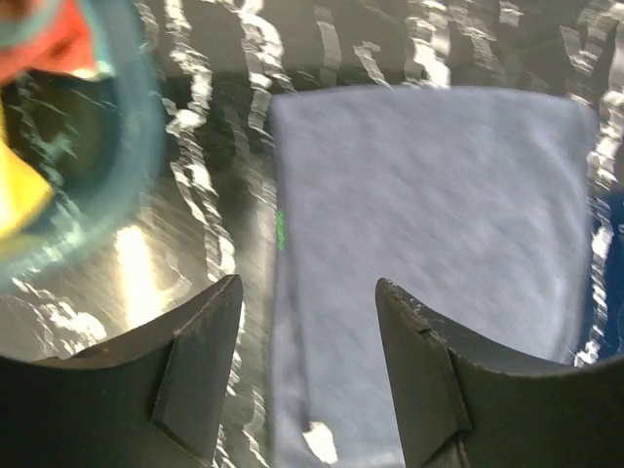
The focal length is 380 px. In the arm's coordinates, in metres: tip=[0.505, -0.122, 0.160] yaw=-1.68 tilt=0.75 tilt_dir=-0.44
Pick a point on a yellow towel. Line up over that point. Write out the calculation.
Yellow towel: pixel (24, 190)
Where the gripper would land: (254, 231)
Gap right in the picture ≈ -0.126 m
Gap up in the picture ≈ 0.033 m
Picture right, in the arm's axes = (cos(yaw), sin(yaw)) = (cos(-1.68), sin(-1.68)) = (-0.109, -0.994)
Picture up, in the arm's axes = (-sin(yaw), cos(yaw)) = (0.994, -0.109)
Move = gap right × picture right + gap up × picture up = -0.126 × (-0.109, -0.994) + 0.033 × (0.994, -0.109) = (0.047, 0.122) m
Goal = tip + move = (0.505, -0.122) + (0.047, 0.122) = (0.552, 0.000) m
Distance to move = √(0.047² + 0.122²) = 0.131 m
Already lined up (within 0.02 m)? 0.131 ≥ 0.02, so no
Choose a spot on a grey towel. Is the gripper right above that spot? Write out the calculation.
Grey towel: pixel (447, 192)
Where the gripper would land: (254, 231)
Gap right in the picture ≈ 0.164 m
Gap up in the picture ≈ 0.029 m
Picture right, in the arm's axes = (cos(yaw), sin(yaw)) = (cos(-1.68), sin(-1.68)) = (-0.109, -0.994)
Picture up, in the arm's axes = (-sin(yaw), cos(yaw)) = (0.994, -0.109)
Move = gap right × picture right + gap up × picture up = 0.164 × (-0.109, -0.994) + 0.029 × (0.994, -0.109) = (0.011, -0.166) m
Goal = tip + move = (0.505, -0.122) + (0.011, -0.166) = (0.516, -0.288) m
Distance to move = √(0.011² + (-0.166)²) = 0.166 m
Lined up (within 0.02 m)? 0.166 ≥ 0.02, so no
